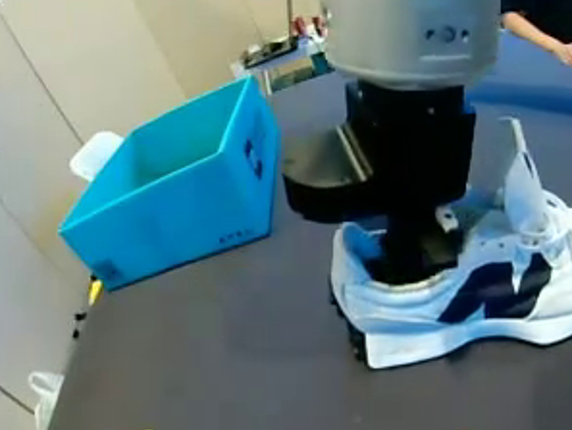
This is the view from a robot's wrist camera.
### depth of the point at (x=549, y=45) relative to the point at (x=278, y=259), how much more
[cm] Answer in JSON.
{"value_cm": 57.5}

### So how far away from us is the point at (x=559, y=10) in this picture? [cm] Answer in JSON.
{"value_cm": 108.4}

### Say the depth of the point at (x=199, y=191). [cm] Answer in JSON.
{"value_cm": 52.2}

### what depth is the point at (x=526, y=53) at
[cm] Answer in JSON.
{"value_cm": 77.0}

